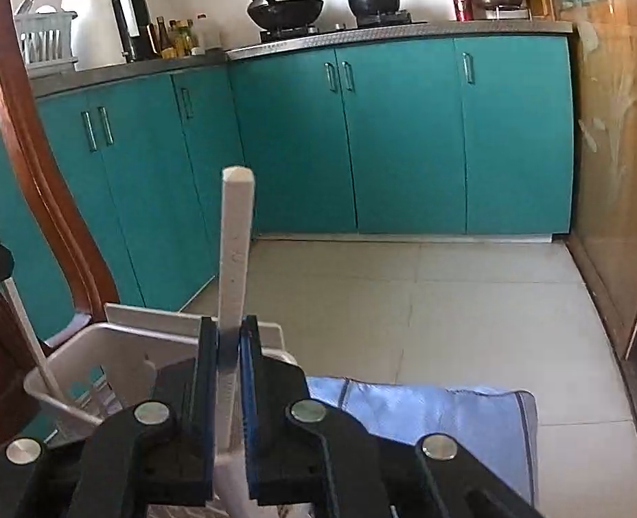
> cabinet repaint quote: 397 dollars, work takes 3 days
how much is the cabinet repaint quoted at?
the repaint is quoted at 397 dollars.
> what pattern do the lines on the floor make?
a grid of large tiles
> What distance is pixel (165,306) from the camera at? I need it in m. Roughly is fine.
1.2
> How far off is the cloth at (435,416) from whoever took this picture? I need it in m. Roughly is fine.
0.3
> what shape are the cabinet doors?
tall rectangles
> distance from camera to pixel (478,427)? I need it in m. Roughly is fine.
0.3
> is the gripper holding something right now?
yes, it has a pale stick between its jaws.
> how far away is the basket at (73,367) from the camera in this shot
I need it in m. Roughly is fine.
0.2
